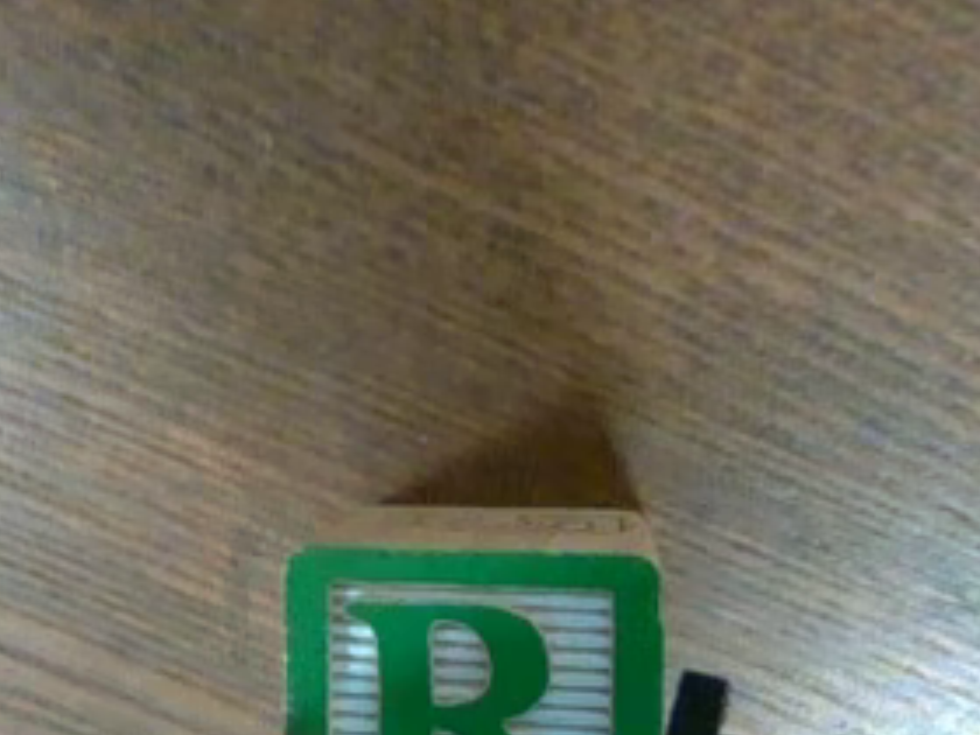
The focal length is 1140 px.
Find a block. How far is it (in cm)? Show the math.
Location: (470, 610)
Opposite edges: (288, 719), (659, 719)
Size in pixels = 659 - 288 = 371 px
Actual size ≈ 3.0 cm
Depth = focal length · actual size / size in pixels = 1140 · 3.0 / 371 = 9.2 cm
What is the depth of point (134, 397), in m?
0.121
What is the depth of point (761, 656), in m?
0.120
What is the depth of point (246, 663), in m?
0.131
